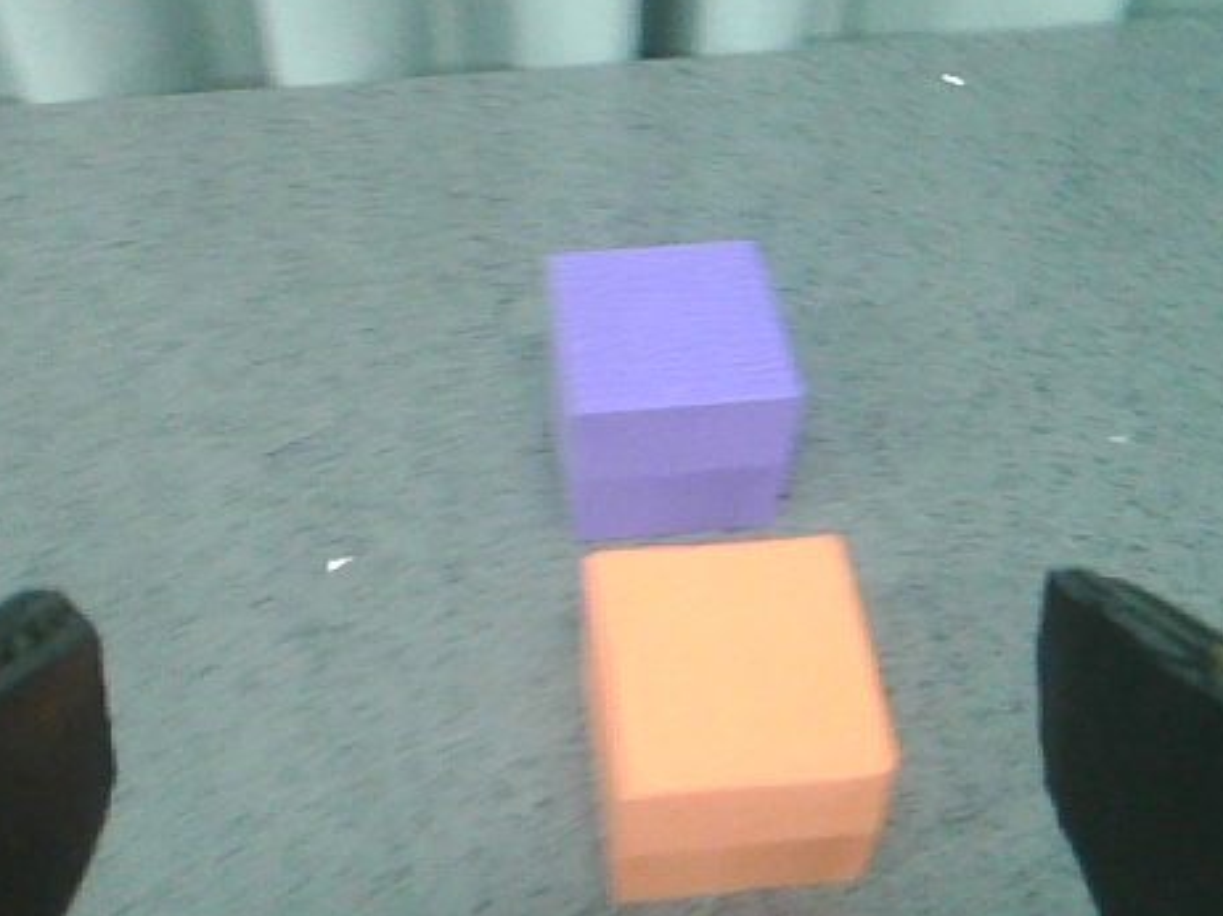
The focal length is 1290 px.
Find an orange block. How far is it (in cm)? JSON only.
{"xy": [737, 702], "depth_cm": 27.2}
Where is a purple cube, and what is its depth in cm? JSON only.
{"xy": [679, 390], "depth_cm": 33.0}
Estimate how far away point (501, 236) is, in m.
0.451
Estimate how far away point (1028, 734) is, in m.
0.332
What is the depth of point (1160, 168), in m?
0.476
